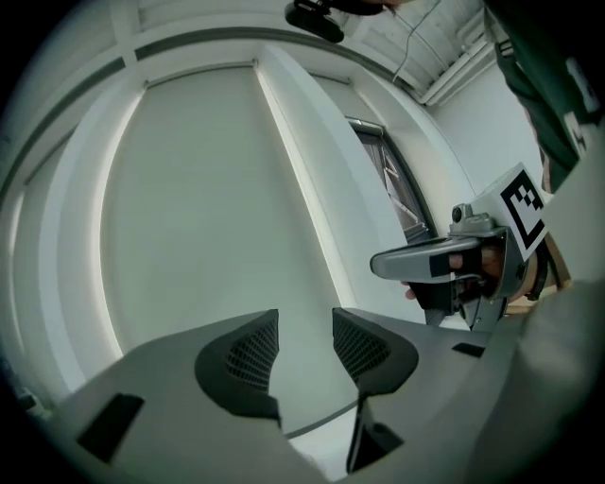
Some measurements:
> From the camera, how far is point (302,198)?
Its depth is about 44 centimeters.
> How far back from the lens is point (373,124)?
About 70 centimeters.
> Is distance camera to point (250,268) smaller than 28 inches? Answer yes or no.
Yes.
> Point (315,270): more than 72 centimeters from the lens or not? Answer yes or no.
No.
